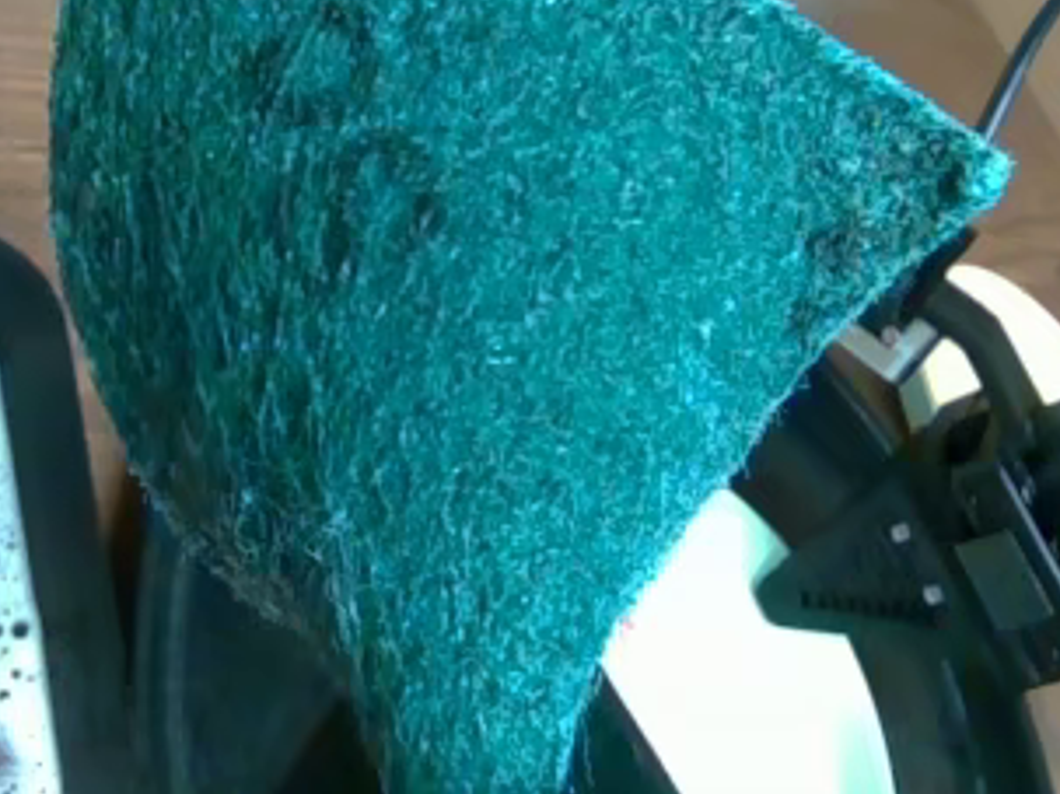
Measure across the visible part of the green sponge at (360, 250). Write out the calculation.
True span ≈ 6.1 cm
Edge pixels: (58, 31), (703, 499)
Span in pixels = √((703 - 58)² + (499 - 31)²) = 797 px
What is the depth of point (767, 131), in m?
0.082
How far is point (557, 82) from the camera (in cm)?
8.1
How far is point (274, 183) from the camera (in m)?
0.081
